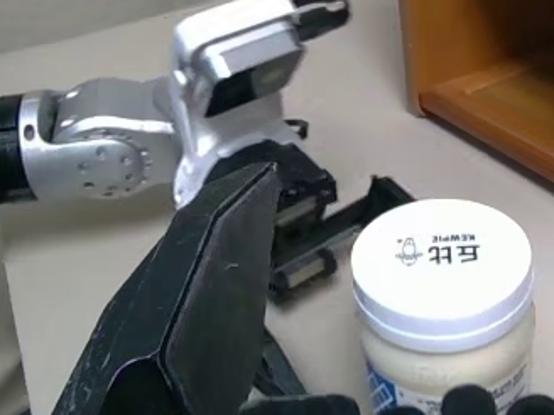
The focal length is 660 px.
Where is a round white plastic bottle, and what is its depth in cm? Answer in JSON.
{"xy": [441, 267], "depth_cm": 18.3}
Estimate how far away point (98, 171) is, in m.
0.33
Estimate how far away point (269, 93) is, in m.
0.28
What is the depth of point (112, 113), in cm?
32.0
